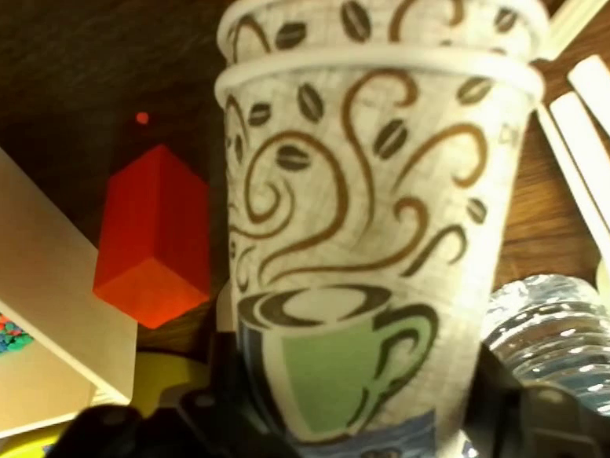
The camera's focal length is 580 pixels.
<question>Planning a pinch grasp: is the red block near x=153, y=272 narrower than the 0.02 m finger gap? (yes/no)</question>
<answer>no</answer>
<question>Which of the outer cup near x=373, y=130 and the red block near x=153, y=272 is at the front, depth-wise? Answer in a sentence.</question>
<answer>Of the two, the outer cup near x=373, y=130 and the red block near x=153, y=272, the one nearest the camera is the outer cup.</answer>
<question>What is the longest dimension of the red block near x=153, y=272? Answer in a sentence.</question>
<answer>In real life, the red block near x=153, y=272 is about 0.066 m long.</answer>
